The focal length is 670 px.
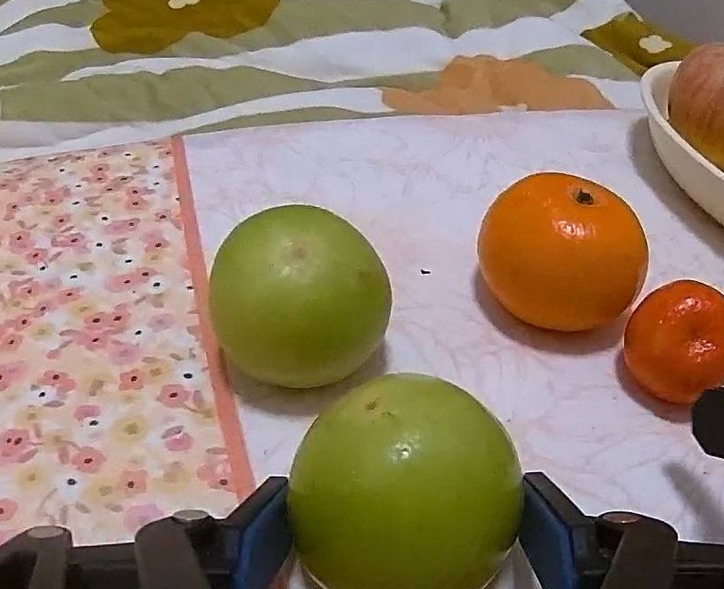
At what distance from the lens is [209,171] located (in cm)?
27.9

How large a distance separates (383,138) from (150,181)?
110 millimetres

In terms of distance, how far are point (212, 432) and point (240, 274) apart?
0.153ft

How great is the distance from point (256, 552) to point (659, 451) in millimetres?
135

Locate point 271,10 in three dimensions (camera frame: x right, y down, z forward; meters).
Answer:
(-0.119, -0.363, 0.791)

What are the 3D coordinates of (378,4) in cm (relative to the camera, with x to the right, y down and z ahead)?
(1.7, -37.9, 81.3)

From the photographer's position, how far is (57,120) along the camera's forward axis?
2.103ft

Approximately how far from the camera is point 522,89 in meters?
0.757

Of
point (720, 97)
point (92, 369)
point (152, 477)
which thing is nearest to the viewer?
point (152, 477)

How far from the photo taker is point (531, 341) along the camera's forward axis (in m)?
0.218

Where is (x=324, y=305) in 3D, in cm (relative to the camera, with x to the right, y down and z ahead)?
(-1.0, 0.3, 17.4)

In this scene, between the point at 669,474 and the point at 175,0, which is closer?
the point at 669,474

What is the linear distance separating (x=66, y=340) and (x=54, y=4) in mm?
847

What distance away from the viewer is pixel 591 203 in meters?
0.207

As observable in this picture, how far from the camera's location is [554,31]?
2.760 feet

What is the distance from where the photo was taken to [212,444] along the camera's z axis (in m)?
0.180

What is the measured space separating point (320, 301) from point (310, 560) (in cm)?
6.9

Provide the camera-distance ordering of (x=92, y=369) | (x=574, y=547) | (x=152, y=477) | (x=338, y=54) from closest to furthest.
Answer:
(x=574, y=547)
(x=152, y=477)
(x=92, y=369)
(x=338, y=54)

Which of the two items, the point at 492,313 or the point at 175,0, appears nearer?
the point at 492,313

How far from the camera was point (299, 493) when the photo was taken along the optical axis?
13.1 centimetres

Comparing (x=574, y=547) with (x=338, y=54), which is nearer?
(x=574, y=547)

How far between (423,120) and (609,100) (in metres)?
0.529

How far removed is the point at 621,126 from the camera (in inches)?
13.63
